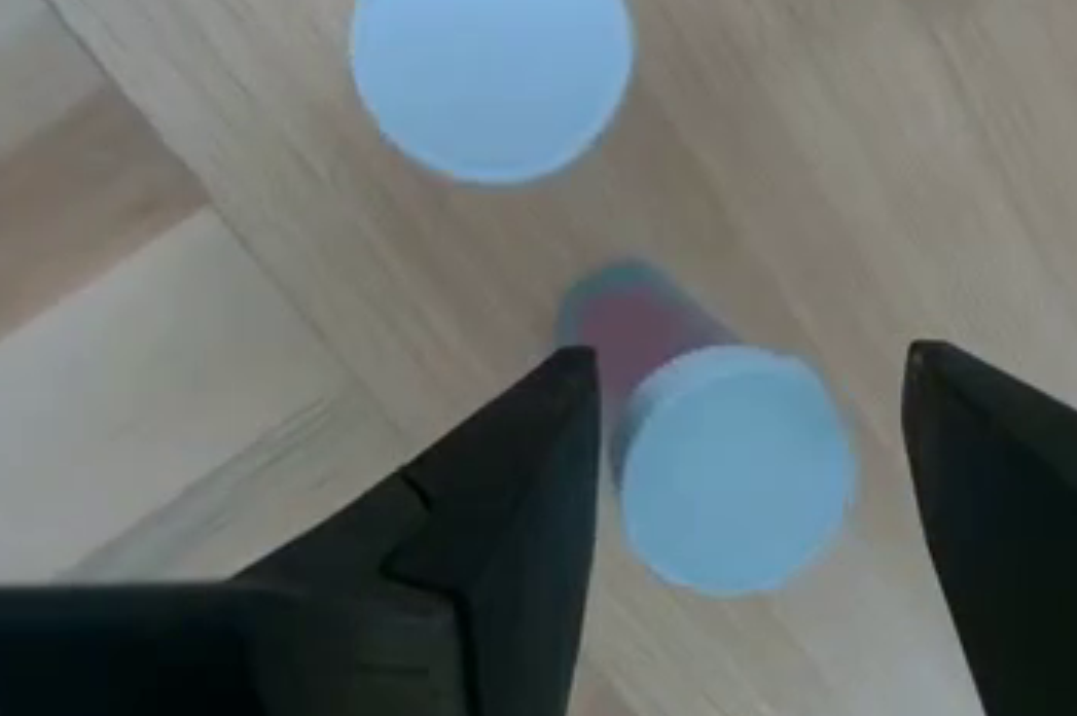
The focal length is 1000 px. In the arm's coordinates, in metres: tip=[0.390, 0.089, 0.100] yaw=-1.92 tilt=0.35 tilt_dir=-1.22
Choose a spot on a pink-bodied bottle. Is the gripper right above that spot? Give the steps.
Pink-bodied bottle: at (732, 461)
Going straight down, the gripper lands at: (752, 390)
Error right in the image ≈ -0.004 m
Error up in the image ≈ -0.006 m
Image right, in the arm's axes = (cos(yaw), sin(yaw)) = (cos(-1.92), sin(-1.92)) = (-0.342, -0.940)
Image up, in the arm's axes = (-sin(yaw), cos(yaw)) = (0.940, -0.342)
Move = error right · image right + error up · image up = -0.004 · (-0.342, -0.940) + (-0.006) · (0.940, -0.342) = (-0.004, 0.006) m
New position = tip + move = (0.390, 0.089) + (-0.004, 0.006) = (0.386, 0.095) m
Length of the move = √((-0.004)² + 0.006²) = 0.007 m
Lined up (within 0.02 m)? 0.007 < 0.02, so yes
